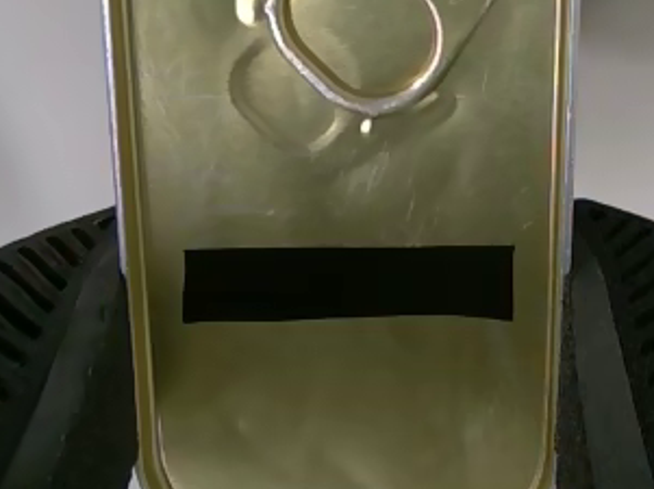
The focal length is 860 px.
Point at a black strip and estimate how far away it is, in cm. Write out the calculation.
Pixel: (348, 285)
Endpoints: (183, 286), (511, 283)
Size in pixels = √((511 - 183)² + (286 - 283)²) = 328 px
Real size ≈ 3.9 cm
Distance from the camera = focal length · real size / size in pixels = 860 · 3.9 / 328 = 10.2 cm
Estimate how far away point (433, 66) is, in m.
0.097
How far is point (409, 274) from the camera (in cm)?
10.1
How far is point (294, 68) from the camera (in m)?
0.097
